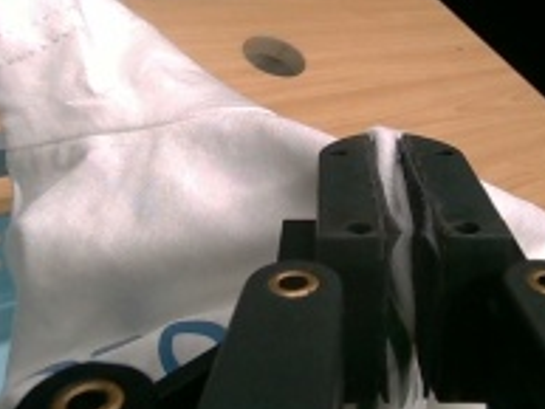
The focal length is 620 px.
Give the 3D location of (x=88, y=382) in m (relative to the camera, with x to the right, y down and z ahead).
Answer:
(-0.018, 0.017, 0.064)

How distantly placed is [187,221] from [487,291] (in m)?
0.07

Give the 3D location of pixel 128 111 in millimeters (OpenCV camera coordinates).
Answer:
(-34, -22, 146)

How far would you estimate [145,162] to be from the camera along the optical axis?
0.14 metres

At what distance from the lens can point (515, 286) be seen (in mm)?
70

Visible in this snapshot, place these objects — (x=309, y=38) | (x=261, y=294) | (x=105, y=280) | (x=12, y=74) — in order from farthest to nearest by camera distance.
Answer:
(x=309, y=38), (x=12, y=74), (x=105, y=280), (x=261, y=294)

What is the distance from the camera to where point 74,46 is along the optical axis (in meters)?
0.15

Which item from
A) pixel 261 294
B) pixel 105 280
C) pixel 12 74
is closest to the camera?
pixel 261 294

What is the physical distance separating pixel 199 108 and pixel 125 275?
4.6 centimetres

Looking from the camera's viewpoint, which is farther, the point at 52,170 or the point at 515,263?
the point at 52,170

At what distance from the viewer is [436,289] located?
8.1 centimetres

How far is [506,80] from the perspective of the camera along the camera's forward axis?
1.793ft

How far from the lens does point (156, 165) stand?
0.14 meters

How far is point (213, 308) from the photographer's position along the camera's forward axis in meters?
0.12

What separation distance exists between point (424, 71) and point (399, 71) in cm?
2.8

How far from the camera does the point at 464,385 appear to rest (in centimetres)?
8.3

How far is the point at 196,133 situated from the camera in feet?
0.46

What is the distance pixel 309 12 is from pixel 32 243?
0.43m

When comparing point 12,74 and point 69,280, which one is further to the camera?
point 12,74

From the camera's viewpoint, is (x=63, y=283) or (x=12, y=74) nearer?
(x=63, y=283)

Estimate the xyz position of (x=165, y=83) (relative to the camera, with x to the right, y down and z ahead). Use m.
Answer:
(-0.027, -0.031, 0.156)
